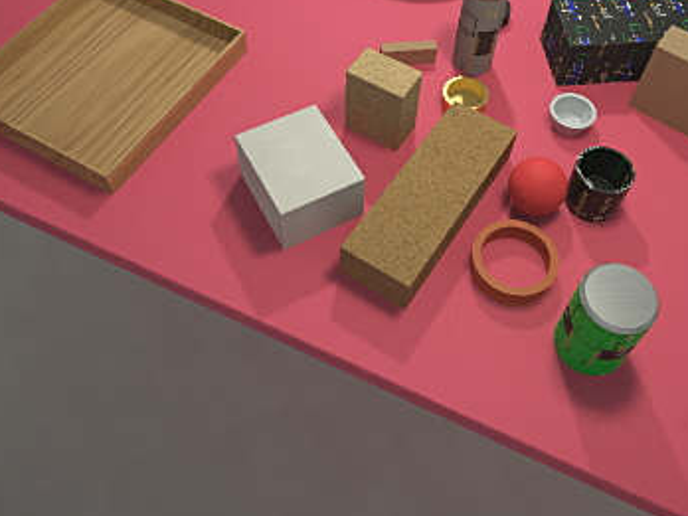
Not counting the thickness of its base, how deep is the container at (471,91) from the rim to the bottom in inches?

0.7 inches

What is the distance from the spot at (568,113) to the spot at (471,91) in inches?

4.9 inches

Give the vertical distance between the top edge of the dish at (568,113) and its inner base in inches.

0.9 inches

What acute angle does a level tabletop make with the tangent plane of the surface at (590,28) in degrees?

0 degrees

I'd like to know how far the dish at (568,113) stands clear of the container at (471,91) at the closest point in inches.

3.0 inches

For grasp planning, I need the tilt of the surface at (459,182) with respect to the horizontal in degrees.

0 degrees

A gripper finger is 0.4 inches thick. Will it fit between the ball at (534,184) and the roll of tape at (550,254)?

Yes

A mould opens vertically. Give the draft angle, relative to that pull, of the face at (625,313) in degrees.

90 degrees

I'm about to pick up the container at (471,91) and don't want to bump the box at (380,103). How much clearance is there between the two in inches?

1.8 inches

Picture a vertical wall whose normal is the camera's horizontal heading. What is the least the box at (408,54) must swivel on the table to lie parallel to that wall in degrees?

7 degrees

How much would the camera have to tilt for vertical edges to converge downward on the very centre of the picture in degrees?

30 degrees

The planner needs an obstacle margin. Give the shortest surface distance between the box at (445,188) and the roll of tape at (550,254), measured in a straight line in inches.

0.9 inches

